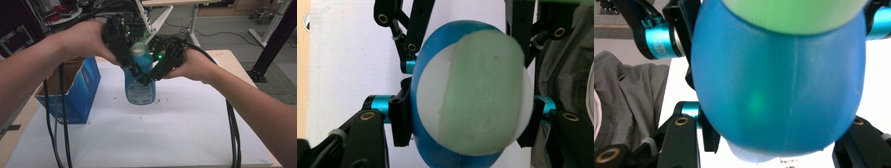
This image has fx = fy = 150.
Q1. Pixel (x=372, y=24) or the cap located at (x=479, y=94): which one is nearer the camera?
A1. the cap located at (x=479, y=94)

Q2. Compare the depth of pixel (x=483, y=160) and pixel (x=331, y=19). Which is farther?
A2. pixel (x=331, y=19)

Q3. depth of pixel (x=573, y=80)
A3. 0.328 m

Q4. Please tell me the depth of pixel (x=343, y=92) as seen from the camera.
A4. 0.342 m

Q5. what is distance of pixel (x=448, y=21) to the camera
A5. 0.331 m

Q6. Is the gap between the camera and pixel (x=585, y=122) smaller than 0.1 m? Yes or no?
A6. yes

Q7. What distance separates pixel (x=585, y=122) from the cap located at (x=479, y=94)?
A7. 0.051 m

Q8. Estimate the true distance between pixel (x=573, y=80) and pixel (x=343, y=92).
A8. 0.510 m

